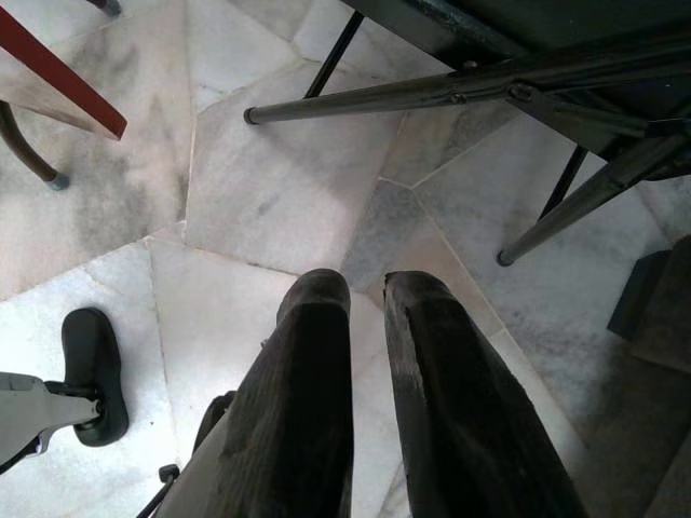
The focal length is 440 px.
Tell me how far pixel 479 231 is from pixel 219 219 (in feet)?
1.298

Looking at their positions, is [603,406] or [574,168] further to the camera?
[603,406]

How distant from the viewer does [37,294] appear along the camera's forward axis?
25.42 inches

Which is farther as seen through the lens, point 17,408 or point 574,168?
point 574,168

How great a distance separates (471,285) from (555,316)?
5.56 inches

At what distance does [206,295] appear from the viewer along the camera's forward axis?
652mm

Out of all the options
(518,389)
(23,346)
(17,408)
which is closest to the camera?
(518,389)

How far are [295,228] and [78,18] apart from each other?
0.458 m

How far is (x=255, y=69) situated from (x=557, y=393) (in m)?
0.681

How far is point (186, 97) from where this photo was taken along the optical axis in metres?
0.664

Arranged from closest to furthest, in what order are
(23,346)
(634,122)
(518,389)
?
(518,389) → (634,122) → (23,346)

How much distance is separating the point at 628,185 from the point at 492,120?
39.8 cm

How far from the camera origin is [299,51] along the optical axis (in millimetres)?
672

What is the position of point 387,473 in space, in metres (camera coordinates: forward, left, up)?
(0.656, -0.068, -0.329)

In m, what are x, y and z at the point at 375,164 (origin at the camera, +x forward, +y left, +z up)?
(0.670, -0.051, 0.137)

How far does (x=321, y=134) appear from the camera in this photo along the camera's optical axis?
669 mm

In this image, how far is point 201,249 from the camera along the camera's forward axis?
65.4cm

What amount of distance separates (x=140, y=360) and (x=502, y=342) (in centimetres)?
54.3

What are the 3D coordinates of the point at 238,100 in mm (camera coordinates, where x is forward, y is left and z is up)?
(666, 158, 233)

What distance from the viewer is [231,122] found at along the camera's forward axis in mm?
665

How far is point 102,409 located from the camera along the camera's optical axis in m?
0.592

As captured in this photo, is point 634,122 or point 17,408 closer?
point 634,122

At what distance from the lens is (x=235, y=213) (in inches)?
25.95
